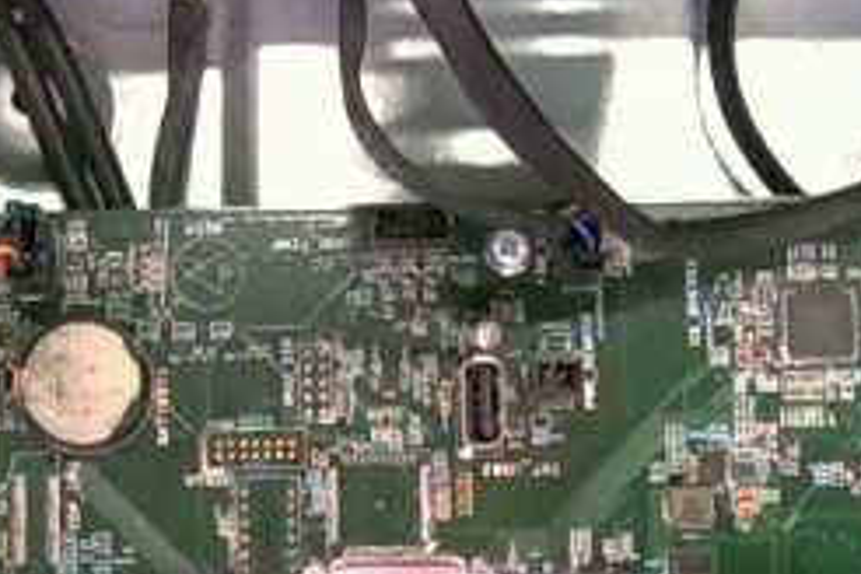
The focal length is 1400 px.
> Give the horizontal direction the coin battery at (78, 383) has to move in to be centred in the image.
right
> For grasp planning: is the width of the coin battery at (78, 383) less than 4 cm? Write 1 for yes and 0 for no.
1
